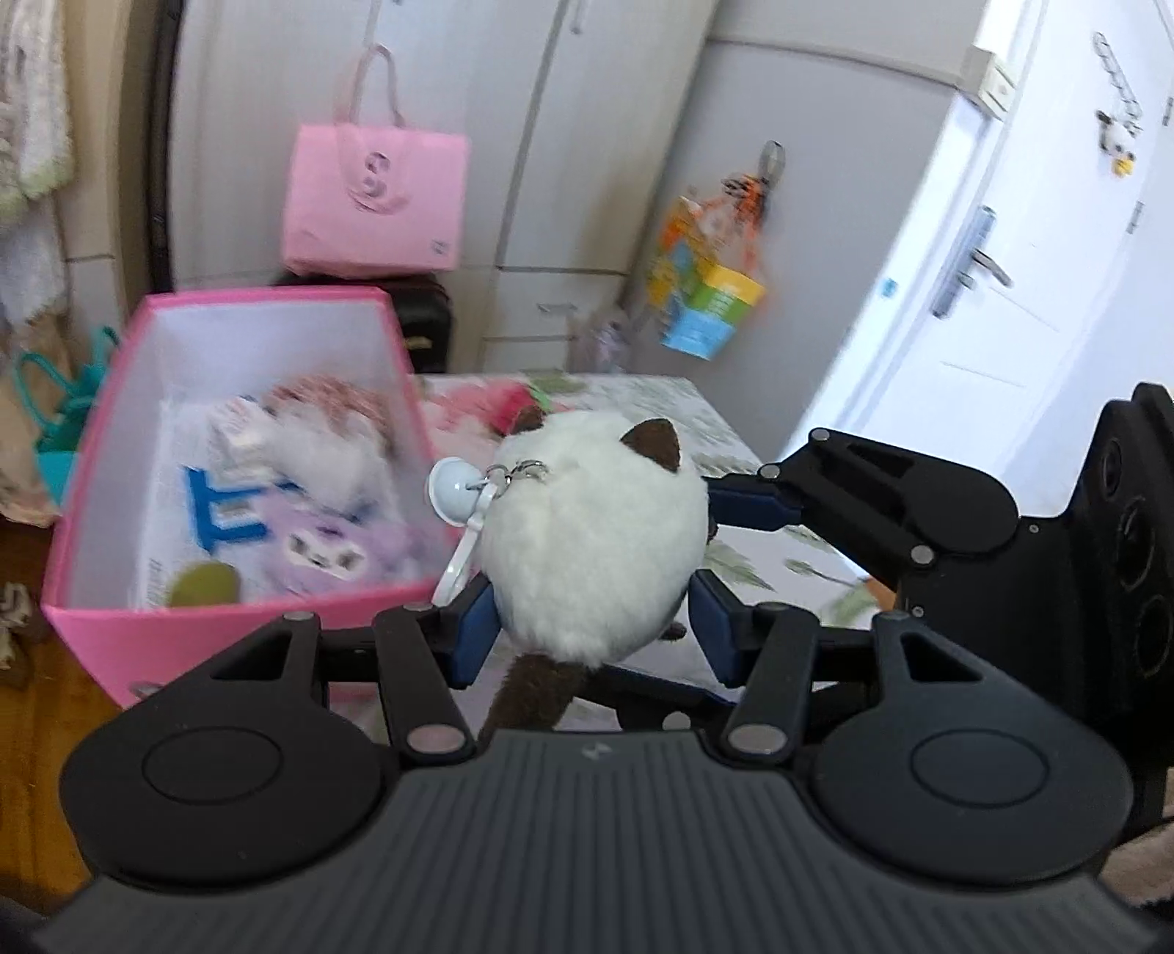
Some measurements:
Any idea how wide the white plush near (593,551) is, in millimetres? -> Just about 61 mm.
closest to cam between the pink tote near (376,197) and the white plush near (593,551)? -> The nearer one is the white plush.
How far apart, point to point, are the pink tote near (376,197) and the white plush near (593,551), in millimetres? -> ~878 mm
